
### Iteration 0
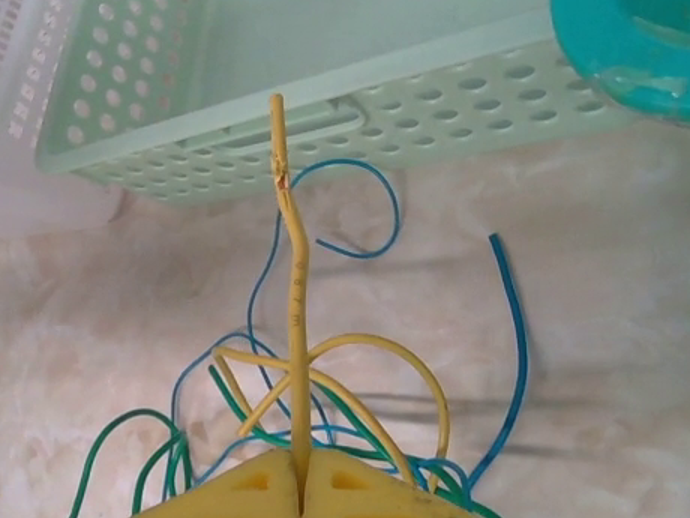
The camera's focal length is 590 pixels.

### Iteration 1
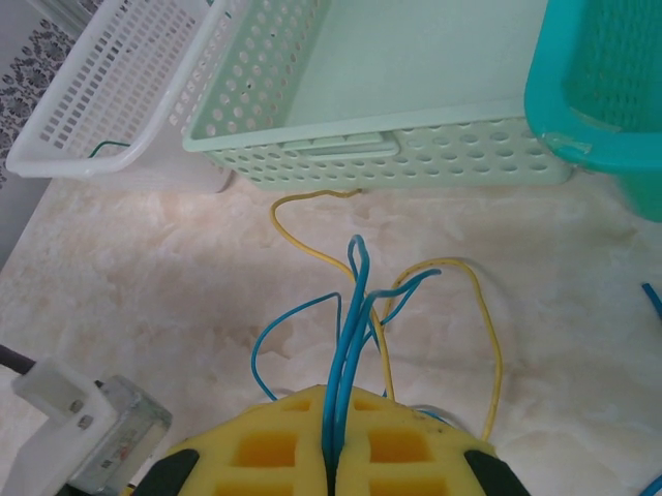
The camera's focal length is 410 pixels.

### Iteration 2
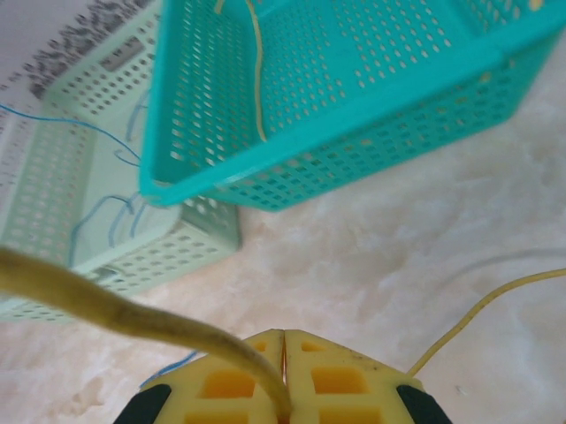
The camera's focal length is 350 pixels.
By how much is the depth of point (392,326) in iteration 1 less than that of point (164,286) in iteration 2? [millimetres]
76 mm
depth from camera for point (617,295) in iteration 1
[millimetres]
about 194 mm
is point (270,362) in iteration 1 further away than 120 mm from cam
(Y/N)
Y
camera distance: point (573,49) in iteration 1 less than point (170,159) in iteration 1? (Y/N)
Y
